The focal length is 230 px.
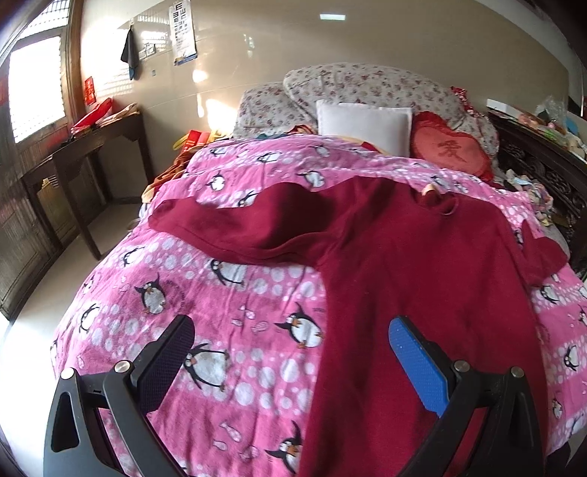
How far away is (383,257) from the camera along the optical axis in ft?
0.95

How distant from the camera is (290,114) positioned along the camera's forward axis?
926 millimetres

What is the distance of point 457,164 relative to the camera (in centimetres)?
71.3

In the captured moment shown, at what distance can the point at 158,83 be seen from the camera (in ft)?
3.80

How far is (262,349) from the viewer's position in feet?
0.72

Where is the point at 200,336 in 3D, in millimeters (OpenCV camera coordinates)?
(-102, 106, 223)

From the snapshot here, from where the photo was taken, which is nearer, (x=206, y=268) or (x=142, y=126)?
(x=206, y=268)

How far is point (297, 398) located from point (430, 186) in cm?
38.7

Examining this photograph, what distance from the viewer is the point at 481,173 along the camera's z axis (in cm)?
67.7

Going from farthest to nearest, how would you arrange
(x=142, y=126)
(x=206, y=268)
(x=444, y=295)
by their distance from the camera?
(x=142, y=126), (x=206, y=268), (x=444, y=295)

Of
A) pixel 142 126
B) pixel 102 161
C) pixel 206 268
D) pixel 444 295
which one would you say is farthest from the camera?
pixel 102 161

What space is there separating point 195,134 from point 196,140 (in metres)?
0.05

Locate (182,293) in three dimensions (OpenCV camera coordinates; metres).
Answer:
(-0.140, 0.068, 0.261)

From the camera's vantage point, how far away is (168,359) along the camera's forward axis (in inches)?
2.94

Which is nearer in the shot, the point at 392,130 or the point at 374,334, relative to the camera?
the point at 374,334

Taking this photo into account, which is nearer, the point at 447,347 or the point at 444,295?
the point at 447,347

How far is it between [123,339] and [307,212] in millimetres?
297

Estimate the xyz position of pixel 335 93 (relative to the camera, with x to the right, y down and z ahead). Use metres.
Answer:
(0.183, -0.641, 0.862)

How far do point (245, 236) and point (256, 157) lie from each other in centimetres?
23.7

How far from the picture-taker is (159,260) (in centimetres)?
28.6

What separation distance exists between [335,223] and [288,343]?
7.22 inches

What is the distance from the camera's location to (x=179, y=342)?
86 mm

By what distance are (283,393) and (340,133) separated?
2.843 ft
